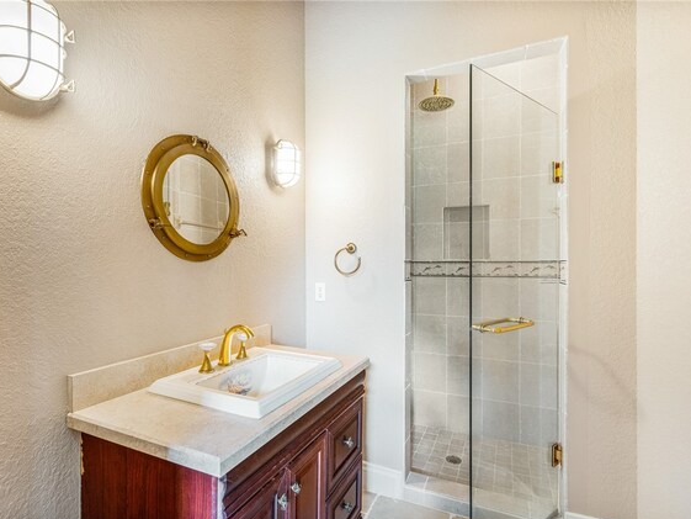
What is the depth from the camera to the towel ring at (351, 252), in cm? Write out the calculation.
Edges: (348, 242), (348, 276)
Real span parallel to the image plane ≈ 19.6 cm
Apparent span = 276 - 242 = 34 px
Focal length ≈ 360 px
Distance = focal length * real span / apparent span = 360 * 19.6 / 34 = 207.5 cm
